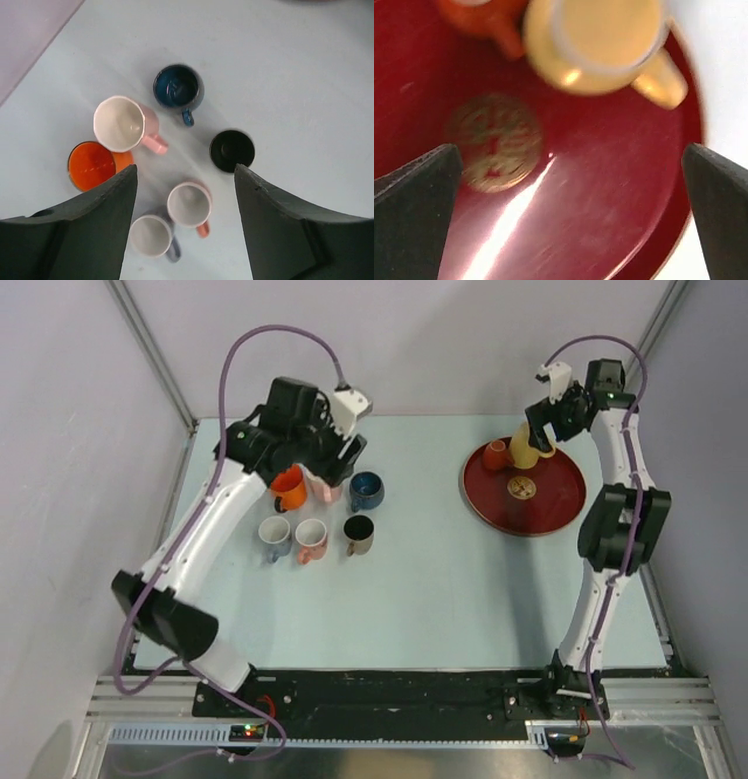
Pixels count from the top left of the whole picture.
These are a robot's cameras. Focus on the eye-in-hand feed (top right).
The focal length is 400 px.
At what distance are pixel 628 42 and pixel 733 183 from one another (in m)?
0.100

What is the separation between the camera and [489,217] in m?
0.300

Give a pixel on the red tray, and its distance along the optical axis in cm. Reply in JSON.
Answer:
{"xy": [590, 197], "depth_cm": 30.2}

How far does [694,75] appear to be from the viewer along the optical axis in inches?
10.59

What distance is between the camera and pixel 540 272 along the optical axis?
0.310 m

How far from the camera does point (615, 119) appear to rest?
293 millimetres

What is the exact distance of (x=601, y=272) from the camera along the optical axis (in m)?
0.313

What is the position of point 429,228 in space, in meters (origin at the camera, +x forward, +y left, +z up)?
(0.123, 0.039, -0.026)

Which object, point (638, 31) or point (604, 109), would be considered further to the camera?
point (604, 109)

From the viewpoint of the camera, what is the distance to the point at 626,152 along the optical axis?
29.8cm

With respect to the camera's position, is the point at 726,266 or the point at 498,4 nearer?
the point at 726,266

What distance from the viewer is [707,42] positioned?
0.960 feet

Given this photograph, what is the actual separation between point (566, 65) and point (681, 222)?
164 mm

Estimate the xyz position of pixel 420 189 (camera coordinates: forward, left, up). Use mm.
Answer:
(114, 40, -14)

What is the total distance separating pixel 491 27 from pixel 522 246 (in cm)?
16.2

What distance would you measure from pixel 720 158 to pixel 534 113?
0.180m

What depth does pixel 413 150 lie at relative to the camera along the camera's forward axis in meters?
0.287
